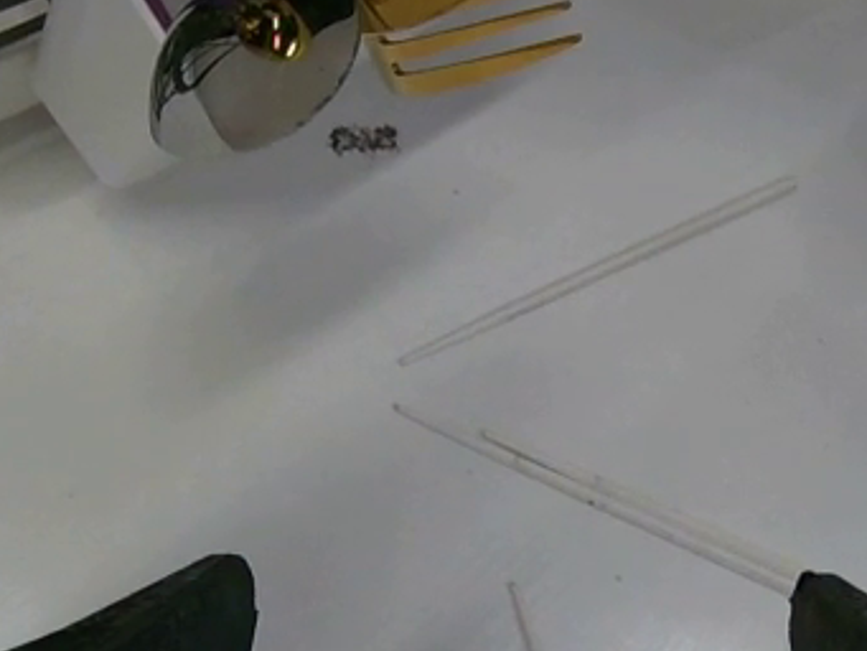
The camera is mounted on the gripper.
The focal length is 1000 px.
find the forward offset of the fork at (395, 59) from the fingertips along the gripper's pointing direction About 12.3 centimetres.
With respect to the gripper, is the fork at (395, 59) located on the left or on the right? Left.
